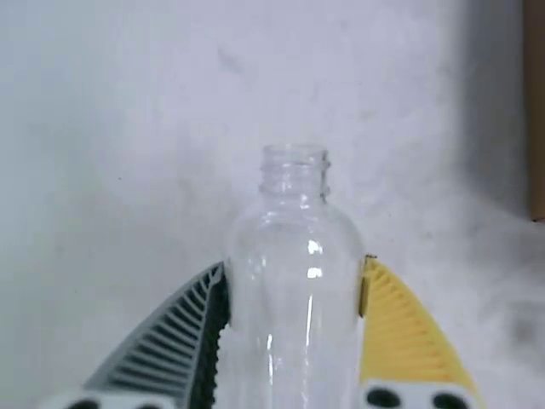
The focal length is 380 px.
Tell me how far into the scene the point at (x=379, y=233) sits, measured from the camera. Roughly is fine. 20 centimetres
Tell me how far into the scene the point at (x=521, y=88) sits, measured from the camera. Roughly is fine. 21 centimetres
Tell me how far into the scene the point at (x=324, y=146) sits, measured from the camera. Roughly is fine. 21 centimetres
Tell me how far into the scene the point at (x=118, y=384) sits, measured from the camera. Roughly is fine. 8 centimetres
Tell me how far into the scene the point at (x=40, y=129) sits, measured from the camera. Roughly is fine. 23 centimetres
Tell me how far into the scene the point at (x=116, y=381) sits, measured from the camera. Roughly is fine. 8 centimetres
